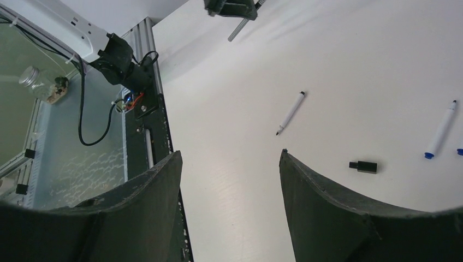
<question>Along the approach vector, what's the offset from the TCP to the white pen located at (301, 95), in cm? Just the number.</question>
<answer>22</answer>
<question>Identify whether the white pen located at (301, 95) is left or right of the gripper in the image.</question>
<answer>right</answer>
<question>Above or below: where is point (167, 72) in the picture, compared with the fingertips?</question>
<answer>above</answer>
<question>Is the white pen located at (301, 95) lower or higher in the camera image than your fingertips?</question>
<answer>higher</answer>
